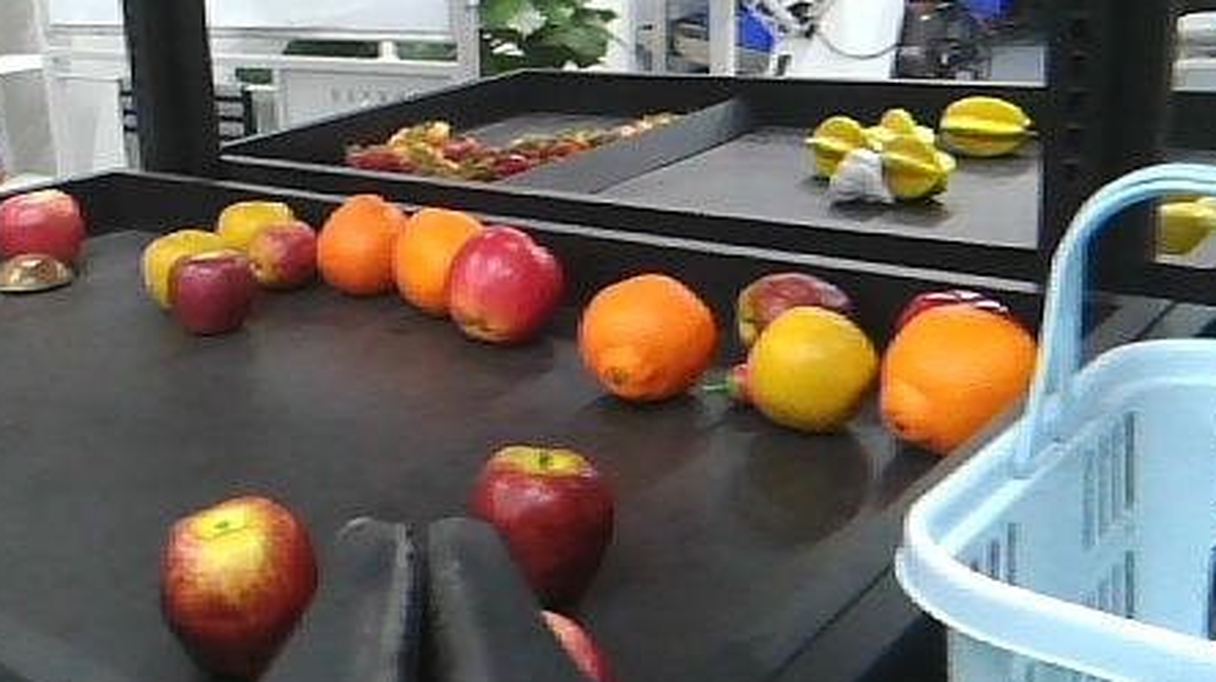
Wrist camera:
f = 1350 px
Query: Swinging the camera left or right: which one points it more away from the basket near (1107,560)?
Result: left
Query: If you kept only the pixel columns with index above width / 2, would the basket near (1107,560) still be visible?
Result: yes
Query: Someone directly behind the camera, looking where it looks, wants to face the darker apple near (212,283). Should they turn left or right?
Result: left
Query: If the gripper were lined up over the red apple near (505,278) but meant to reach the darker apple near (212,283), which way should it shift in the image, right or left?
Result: left
